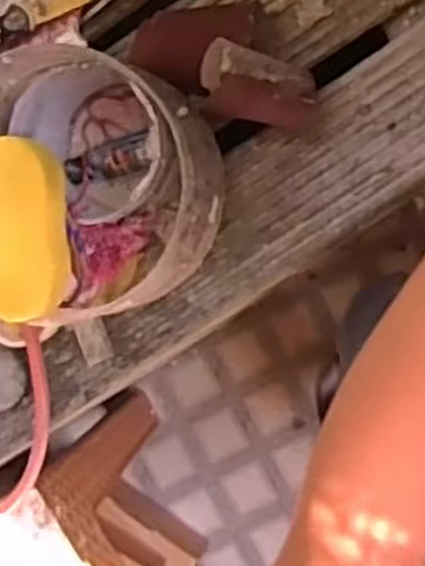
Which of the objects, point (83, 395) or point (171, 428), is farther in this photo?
point (171, 428)

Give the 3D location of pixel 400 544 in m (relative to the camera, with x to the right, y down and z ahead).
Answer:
(0.075, 0.103, 0.359)

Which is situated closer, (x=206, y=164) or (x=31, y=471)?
(x=206, y=164)

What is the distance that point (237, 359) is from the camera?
5.171 ft

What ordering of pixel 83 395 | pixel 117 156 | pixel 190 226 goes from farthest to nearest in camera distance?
1. pixel 83 395
2. pixel 117 156
3. pixel 190 226

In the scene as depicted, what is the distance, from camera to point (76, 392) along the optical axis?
103.2cm

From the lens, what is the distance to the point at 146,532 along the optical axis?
4.863ft

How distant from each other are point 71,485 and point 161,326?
32.6 centimetres

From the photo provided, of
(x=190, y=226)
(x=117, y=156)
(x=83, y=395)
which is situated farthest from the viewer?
(x=83, y=395)

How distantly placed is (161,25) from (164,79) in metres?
0.060

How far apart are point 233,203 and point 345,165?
0.429ft

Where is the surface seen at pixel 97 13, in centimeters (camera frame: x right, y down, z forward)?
(-12.4, -29.0, 95.2)

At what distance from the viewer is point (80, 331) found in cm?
99.0

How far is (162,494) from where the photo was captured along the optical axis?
5.256 ft

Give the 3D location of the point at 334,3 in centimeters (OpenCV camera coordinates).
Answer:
(13.1, -30.1, 93.5)

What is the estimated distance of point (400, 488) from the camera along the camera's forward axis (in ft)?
1.179

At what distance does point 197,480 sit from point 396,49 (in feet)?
3.020

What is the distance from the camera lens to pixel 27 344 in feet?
3.248

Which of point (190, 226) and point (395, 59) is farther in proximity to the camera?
point (395, 59)

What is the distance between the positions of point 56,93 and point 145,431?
0.762 meters

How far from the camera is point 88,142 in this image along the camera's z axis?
0.961 metres

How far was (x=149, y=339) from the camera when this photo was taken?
1.001m

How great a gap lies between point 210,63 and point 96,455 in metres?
0.680
